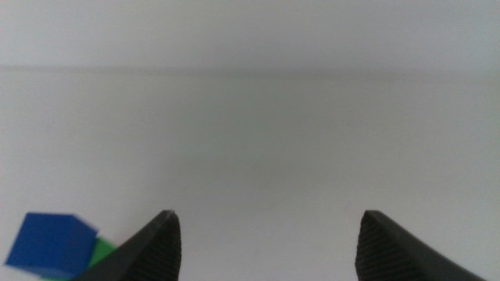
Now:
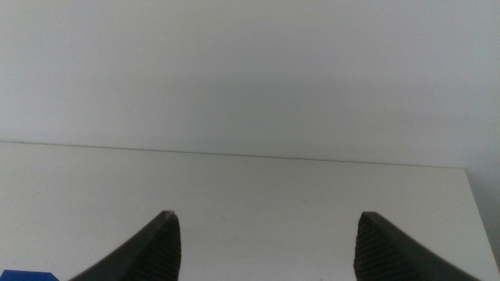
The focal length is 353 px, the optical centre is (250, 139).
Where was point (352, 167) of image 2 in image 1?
[385, 86]
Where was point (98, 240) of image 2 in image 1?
[118, 175]
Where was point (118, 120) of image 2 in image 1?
[122, 46]
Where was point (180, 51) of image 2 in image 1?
out of view
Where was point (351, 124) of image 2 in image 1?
[386, 36]
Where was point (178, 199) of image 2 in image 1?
[196, 130]
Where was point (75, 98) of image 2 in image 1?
[72, 24]
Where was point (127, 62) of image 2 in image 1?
out of view
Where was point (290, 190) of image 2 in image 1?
[316, 114]
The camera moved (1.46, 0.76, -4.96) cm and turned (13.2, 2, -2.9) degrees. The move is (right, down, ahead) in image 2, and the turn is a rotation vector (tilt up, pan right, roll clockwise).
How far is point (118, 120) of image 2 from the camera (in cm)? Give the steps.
In image 1: (122, 46)
Lens distortion: small
Without the rotation = (122, 46) rotated by (-13.2, -2, 2.9) degrees = (115, 122)
Shift in x = 115 - 118 = -3 px, too small to triangulate
Depth: about 66.9 cm
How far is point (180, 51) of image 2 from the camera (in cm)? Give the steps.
In image 1: out of view, so can't triangulate
Depth: about 55.0 cm
